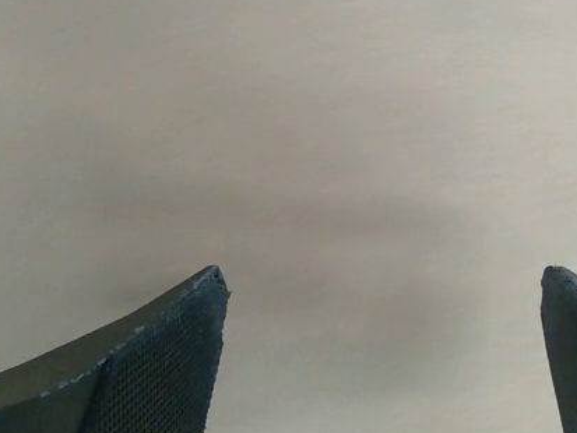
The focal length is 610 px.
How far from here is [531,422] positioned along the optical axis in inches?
8.25

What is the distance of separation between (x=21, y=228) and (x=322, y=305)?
9.2 centimetres

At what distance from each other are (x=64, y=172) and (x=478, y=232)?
129 millimetres

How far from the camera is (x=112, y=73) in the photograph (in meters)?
0.182

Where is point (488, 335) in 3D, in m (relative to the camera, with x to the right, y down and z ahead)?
(0.069, 0.041, 0.201)

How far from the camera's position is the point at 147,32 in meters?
0.179

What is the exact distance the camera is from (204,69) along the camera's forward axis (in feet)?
0.592

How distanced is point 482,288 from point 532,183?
0.129ft

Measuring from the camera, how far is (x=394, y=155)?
0.608 feet

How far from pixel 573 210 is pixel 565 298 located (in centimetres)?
8.7

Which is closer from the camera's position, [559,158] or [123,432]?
[123,432]

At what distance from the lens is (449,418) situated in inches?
8.13

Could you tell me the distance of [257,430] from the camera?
0.206 m

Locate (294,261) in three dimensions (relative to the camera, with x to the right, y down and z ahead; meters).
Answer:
(0.002, 0.014, 0.195)

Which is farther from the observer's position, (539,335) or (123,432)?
(539,335)

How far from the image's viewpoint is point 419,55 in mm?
179

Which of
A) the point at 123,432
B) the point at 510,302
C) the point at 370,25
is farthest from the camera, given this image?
the point at 510,302

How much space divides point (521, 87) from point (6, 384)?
16.1 cm

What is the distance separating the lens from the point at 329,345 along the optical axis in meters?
0.201

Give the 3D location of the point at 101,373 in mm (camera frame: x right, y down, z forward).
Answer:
(-25, 22, 88)

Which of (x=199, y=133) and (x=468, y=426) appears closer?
(x=199, y=133)

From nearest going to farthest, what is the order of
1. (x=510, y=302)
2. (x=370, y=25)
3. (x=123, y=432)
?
(x=123, y=432) → (x=370, y=25) → (x=510, y=302)

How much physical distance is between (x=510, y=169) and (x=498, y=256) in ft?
0.098
